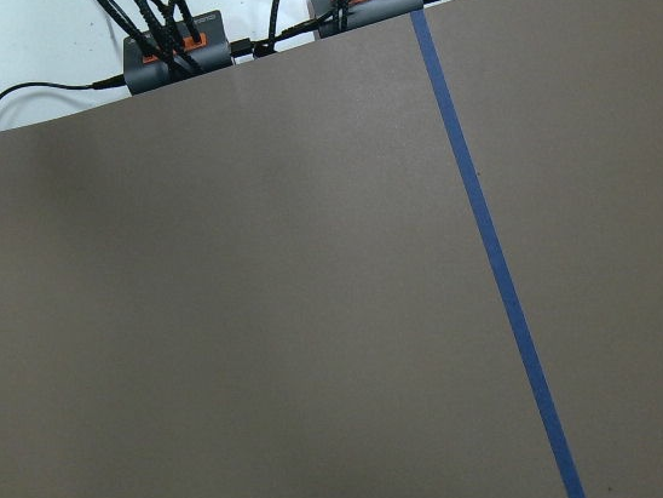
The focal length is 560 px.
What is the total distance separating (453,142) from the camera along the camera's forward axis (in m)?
0.382

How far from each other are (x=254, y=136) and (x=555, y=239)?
217 millimetres

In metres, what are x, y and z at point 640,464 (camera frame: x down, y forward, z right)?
(0.133, 0.337, 0.191)

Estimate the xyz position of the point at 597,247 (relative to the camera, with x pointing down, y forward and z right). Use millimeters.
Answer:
(-1, 362, 175)

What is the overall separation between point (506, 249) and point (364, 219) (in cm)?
9.6

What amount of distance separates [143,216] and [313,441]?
0.627 ft

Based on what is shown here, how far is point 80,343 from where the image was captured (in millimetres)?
379

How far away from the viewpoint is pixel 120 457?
1.194 ft

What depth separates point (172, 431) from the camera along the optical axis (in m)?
0.364

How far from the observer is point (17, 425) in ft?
1.221

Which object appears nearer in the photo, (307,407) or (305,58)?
(307,407)

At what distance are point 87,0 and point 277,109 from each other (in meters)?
0.276

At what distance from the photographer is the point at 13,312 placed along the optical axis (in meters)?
0.386

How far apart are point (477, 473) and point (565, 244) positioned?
0.158 m

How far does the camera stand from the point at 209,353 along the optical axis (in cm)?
37.1

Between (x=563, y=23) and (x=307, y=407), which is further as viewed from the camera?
(x=563, y=23)

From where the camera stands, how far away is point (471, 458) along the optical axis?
1.137 feet

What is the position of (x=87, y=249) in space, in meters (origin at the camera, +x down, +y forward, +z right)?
(0.000, 0.389, -0.168)

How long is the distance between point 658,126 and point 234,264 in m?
0.303

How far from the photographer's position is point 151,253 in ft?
1.264
